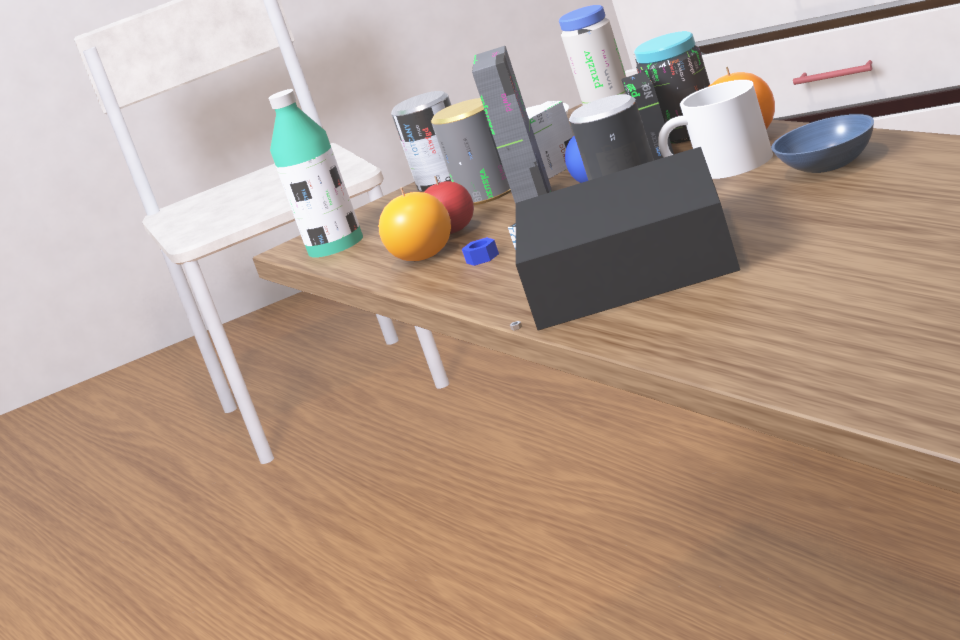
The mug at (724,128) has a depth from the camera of 2.10 meters.
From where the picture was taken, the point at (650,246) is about 1.83 meters away.
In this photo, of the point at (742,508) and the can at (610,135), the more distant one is the point at (742,508).
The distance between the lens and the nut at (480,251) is 2.11 meters.
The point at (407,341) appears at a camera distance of 4.28 meters.
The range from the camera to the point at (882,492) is 2.94 meters.
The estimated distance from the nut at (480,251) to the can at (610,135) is 0.18 meters.
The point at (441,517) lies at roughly 3.37 meters from the camera.
